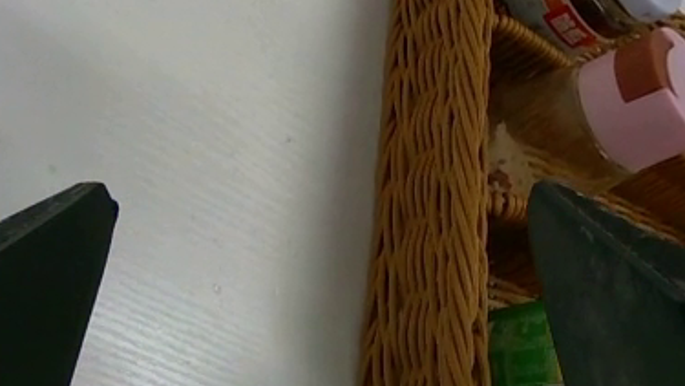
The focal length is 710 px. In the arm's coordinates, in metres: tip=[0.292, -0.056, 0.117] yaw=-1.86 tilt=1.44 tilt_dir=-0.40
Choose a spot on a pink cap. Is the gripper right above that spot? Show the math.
Pink cap: at (651, 101)
Spot straight below the gripper: (114, 303)
Offset right in the picture ≈ 0.139 m
Offset up in the picture ≈ 0.072 m
Picture right, in the arm's axes = (cos(yaw), sin(yaw)) = (cos(-1.86), sin(-1.86)) = (-0.285, -0.958)
Picture up, in the arm's axes = (-sin(yaw), cos(yaw)) = (0.958, -0.285)
Move = offset right × picture right + offset up × picture up = 0.139 × (-0.285, -0.958) + 0.072 × (0.958, -0.285) = (0.029, -0.154) m
New position = tip + move = (0.292, -0.056) + (0.029, -0.154) = (0.321, -0.210) m
Length of the move = √(0.029² + (-0.154)²) = 0.157 m
Lined up (within 0.02 m)? 0.157 ≥ 0.02, so no
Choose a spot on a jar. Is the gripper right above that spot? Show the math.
Jar: at (594, 123)
Spot straight below the gripper: (114, 303)
Offset right in the picture ≈ 0.139 m
Offset up in the picture ≈ 0.073 m
Picture right, in the arm's axes = (cos(yaw), sin(yaw)) = (cos(-1.86), sin(-1.86)) = (-0.285, -0.958)
Picture up, in the arm's axes = (-sin(yaw), cos(yaw)) = (0.958, -0.285)
Move = offset right × picture right + offset up × picture up = 0.139 × (-0.285, -0.958) + 0.073 × (0.958, -0.285) = (0.030, -0.154) m
New position = tip + move = (0.292, -0.056) + (0.030, -0.154) = (0.322, -0.210) m
Length of the move = √(0.030² + (-0.154)²) = 0.157 m
Lined up (within 0.02 m)? 0.157 ≥ 0.02, so no
